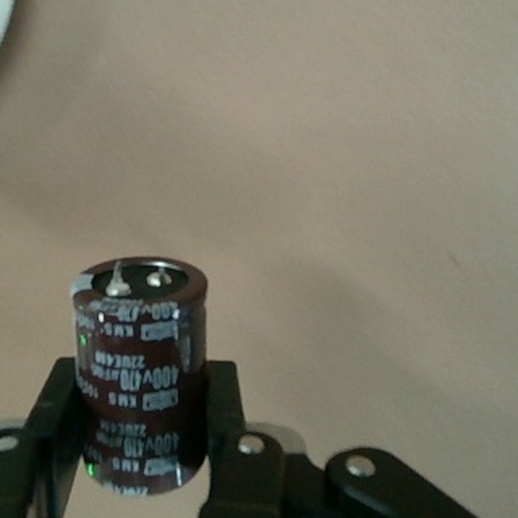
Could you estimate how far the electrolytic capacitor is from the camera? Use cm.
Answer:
13.3 centimeters.
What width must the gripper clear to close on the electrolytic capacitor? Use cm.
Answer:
2.9 centimeters.
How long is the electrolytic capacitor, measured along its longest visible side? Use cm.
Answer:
5.2 centimeters.
